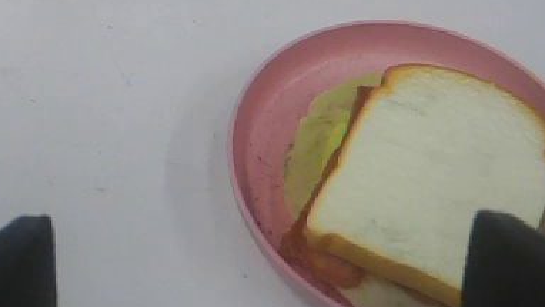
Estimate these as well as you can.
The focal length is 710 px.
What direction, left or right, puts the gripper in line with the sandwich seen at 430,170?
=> right
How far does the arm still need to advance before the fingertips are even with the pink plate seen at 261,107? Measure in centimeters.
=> 29.5 centimetres
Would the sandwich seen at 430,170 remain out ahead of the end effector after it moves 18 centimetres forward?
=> yes
